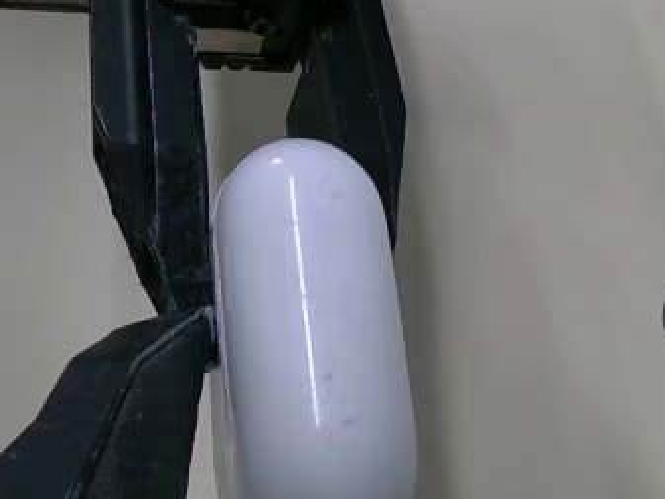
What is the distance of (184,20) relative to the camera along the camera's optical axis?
0.13 m

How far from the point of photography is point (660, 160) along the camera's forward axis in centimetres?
22.7

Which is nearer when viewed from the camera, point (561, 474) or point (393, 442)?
point (393, 442)

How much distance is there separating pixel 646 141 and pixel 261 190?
0.17 meters

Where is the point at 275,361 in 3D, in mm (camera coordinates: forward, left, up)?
(91, 7, -13)

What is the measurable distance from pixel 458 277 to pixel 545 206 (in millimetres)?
35

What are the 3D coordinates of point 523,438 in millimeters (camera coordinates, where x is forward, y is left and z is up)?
(188, -47, -47)

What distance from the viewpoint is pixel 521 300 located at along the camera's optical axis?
0.20 metres

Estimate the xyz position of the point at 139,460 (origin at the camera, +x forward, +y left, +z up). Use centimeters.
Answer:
(7.4, 1.8, -2.0)

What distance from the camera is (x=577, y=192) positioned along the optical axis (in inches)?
8.72

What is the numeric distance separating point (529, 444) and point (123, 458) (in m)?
0.14

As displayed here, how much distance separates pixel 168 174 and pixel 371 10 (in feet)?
0.18

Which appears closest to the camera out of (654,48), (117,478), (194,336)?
(117,478)

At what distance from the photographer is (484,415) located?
0.625 feet

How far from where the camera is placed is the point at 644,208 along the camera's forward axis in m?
0.22

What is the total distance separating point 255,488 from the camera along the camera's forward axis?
0.289ft

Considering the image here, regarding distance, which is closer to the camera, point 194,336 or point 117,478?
point 117,478

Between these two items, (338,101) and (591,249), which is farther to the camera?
(591,249)

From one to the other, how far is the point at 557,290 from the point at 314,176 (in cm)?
12.5

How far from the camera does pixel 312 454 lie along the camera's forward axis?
3.39 inches

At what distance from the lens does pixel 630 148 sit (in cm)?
22.9

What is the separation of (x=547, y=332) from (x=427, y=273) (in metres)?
0.04

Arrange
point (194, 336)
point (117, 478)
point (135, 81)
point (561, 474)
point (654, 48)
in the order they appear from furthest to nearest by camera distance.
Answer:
1. point (654, 48)
2. point (561, 474)
3. point (135, 81)
4. point (194, 336)
5. point (117, 478)
